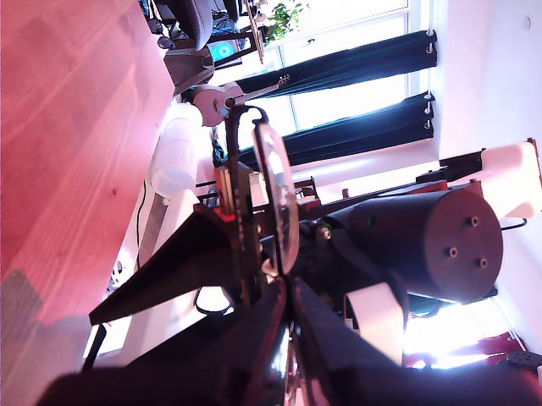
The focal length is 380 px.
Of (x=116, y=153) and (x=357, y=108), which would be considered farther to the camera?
(x=357, y=108)

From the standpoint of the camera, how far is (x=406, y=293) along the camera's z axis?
0.195m

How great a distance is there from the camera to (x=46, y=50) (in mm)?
302

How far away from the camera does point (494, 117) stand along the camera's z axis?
126.99 inches

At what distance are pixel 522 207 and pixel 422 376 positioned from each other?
45.0 cm

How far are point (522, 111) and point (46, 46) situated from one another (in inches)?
129.47

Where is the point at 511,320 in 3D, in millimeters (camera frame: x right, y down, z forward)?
(2084, 1009, 3424)

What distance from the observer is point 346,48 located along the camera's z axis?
3.950 m

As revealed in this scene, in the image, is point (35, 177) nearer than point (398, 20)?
Yes

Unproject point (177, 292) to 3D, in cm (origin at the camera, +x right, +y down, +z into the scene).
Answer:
(-5.2, 4.5, 20.2)

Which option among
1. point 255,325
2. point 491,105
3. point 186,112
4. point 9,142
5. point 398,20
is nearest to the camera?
point 255,325

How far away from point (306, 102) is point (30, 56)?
407.7 cm

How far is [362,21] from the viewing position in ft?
12.790

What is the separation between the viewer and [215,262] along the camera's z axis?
198mm

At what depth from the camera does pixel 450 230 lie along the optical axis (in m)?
0.205

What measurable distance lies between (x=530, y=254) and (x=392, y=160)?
1726mm

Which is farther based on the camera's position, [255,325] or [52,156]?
[52,156]

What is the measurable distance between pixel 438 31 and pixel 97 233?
13.321 ft

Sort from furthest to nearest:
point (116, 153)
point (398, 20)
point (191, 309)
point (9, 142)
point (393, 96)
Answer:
point (393, 96) > point (398, 20) > point (191, 309) > point (116, 153) > point (9, 142)

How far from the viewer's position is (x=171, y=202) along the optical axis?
0.517 metres

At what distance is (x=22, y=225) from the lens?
240 mm

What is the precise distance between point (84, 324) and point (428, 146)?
4529 mm

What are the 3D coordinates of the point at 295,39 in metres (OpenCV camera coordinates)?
(0.194, -1.712, 3.903)
